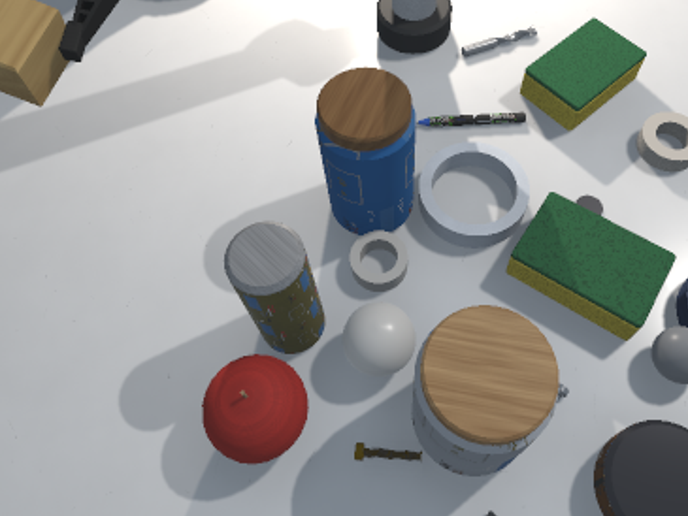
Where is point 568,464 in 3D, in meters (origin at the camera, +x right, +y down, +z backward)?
(0.166, 0.151, -0.468)

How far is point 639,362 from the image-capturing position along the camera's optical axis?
494mm

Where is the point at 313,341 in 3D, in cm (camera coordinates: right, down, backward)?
(-2.3, 6.6, -51.3)

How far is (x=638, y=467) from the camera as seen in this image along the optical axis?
430 mm

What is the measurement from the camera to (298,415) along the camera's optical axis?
0.451 m

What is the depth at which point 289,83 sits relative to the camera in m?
0.645

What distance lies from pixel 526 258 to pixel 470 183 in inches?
4.27

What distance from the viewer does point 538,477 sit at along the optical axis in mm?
466

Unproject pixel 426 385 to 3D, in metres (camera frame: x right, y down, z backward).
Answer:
(0.049, 0.074, -0.374)

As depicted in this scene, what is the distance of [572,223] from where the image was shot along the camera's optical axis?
509 mm

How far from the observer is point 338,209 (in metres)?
0.537

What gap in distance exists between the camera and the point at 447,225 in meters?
0.533

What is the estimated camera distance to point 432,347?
1.256 feet

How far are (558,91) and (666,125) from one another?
10.9 centimetres
